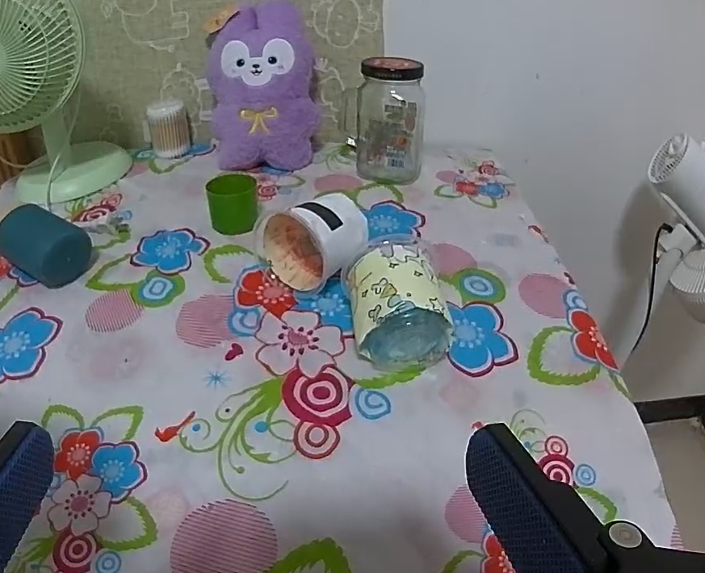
> Checking: how far is the small green cup near column 231, row 203 from the teal cup near column 43, row 245? Reply in plain English.
About 18.5 centimetres, straight-line.
> What's the spatial distance between point column 370, row 313 and point column 275, row 371? Reply in plain English.
Roughly 7.9 centimetres.
> Distance of point column 391, row 266 from the lens? Reply in plain English.
Point column 391, row 266 sits about 33.9 centimetres away.
> Camera-to-teal cup near column 43, row 245 range? Reply in plain English.
38.5 centimetres or so.
> Any idea how far point column 489, row 276 is from point column 391, row 266? Reply in plain English.
Approximately 14.7 centimetres.
> Is the camera more than 100 centimetres away from point column 562, row 106? Answer yes or no.
No.
> Answer this for the image: the small green cup near column 231, row 203 closer to the camera than point column 399, row 488? Answer yes or no.
No.
